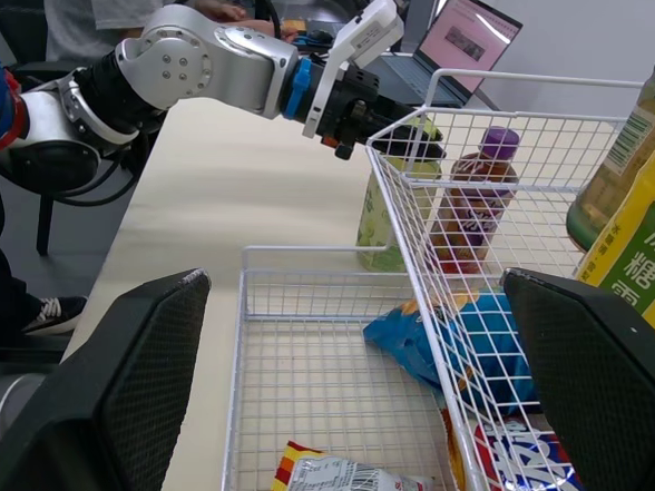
Measured from the camera, the spot at 624,405 is 6.4 centimetres away.
The real-world distance between the spot at 392,105 and the spot at 353,232 is approximately 14.4 centimetres.
The real-world distance between the spot at 211,210 and the spot at 368,352 is approximately 23.1 centimetres.
The photo places the spot at 353,232 at a depth of 46.6 centimetres.
